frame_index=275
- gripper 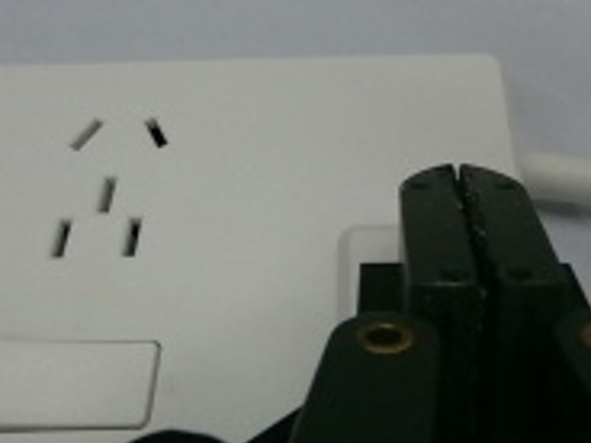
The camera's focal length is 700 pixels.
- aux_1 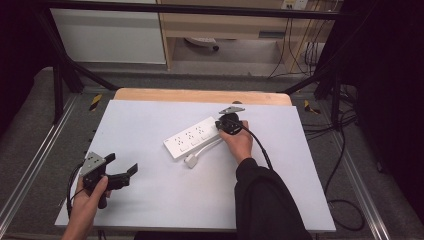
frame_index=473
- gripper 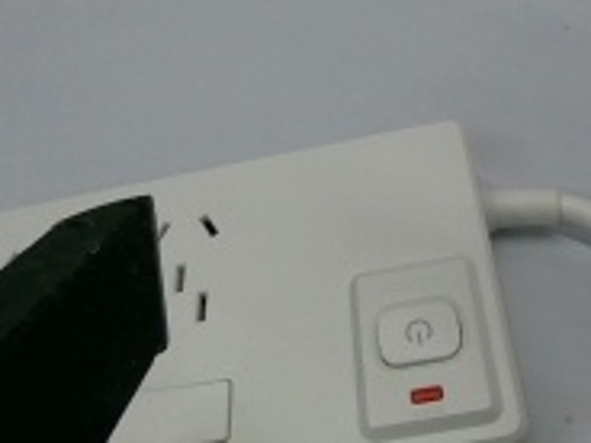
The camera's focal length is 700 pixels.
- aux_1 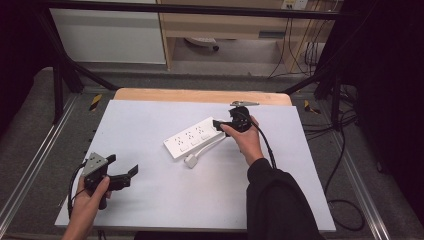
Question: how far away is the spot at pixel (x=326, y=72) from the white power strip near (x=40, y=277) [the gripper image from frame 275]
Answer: The distance is about 6.5 centimetres.

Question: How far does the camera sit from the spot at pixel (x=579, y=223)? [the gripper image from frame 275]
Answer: Somewhere near 14.4 centimetres.

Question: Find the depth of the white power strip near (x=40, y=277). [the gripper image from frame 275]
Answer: Looks like 12.6 centimetres.

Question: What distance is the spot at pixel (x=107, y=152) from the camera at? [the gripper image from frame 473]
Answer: Around 25.0 centimetres.

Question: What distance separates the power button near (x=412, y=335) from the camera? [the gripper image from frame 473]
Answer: The depth is 15.0 centimetres.

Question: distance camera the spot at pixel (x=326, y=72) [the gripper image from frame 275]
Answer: Looks like 14.2 centimetres.

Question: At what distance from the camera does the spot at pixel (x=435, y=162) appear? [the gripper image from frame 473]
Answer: 17.5 centimetres from the camera.

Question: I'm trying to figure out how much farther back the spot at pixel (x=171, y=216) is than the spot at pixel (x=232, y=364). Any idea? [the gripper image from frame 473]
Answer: 3.0 centimetres.

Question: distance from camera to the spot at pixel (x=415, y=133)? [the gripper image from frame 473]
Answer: Close to 18.2 centimetres.

